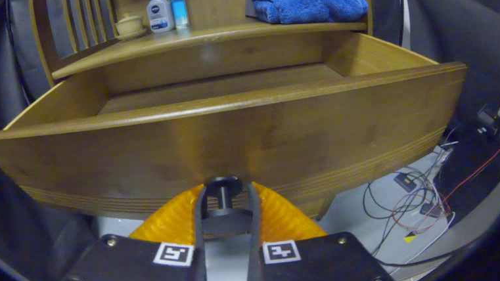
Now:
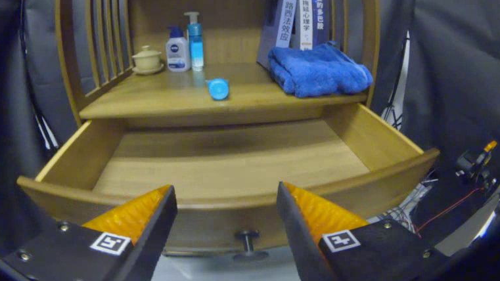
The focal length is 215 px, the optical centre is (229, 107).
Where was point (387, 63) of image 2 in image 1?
[386, 16]
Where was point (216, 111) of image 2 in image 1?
[196, 43]
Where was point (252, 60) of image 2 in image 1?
[241, 14]
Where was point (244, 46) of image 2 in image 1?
[230, 3]
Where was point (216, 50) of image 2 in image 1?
[201, 8]
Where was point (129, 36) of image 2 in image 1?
[111, 9]
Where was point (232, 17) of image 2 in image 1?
out of view
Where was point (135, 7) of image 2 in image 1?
out of view
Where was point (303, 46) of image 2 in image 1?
out of view
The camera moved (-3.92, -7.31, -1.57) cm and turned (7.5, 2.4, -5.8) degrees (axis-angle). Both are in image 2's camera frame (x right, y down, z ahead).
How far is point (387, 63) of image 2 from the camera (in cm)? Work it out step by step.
Match in image 1: (386, 16)
Lens distortion: too large to triangulate
Depth ≈ 86.6 cm
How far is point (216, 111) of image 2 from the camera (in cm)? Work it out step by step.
Match in image 1: (196, 43)
Lens distortion: too large to triangulate
Depth ≈ 33.5 cm
